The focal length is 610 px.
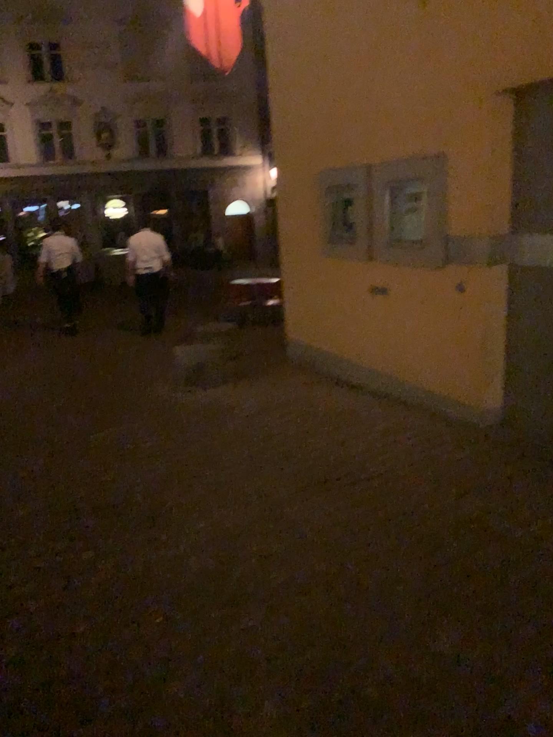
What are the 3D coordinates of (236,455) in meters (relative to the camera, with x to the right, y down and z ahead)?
(-0.26, 0.62, 4.01)

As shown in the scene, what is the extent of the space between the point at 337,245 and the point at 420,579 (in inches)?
113

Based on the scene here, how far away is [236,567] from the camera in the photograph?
106 inches

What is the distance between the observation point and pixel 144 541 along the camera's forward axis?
2.94m

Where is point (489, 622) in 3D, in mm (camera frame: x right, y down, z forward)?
(783, 955, 2236)

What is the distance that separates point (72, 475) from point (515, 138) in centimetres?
325

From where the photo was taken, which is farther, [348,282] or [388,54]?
[348,282]

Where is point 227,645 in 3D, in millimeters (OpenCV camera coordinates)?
(-171, 1017, 2189)

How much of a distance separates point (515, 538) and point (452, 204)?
207 centimetres

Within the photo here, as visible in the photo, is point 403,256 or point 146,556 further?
point 403,256

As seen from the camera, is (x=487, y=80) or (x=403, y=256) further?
(x=403, y=256)

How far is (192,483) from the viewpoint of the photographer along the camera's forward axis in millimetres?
3596

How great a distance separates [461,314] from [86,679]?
2989 millimetres

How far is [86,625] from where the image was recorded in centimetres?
234

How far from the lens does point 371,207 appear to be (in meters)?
4.27

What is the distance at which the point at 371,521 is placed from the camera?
3.03 metres

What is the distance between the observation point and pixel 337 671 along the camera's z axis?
2043mm

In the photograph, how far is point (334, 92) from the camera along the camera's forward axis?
4.78 metres

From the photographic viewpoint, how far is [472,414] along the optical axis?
4.04 m

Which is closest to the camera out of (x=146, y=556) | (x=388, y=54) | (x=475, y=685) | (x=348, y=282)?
(x=475, y=685)

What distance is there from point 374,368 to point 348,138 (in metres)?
1.77

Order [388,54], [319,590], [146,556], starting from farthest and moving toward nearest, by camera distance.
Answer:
[388,54], [146,556], [319,590]

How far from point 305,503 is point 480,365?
4.95 ft
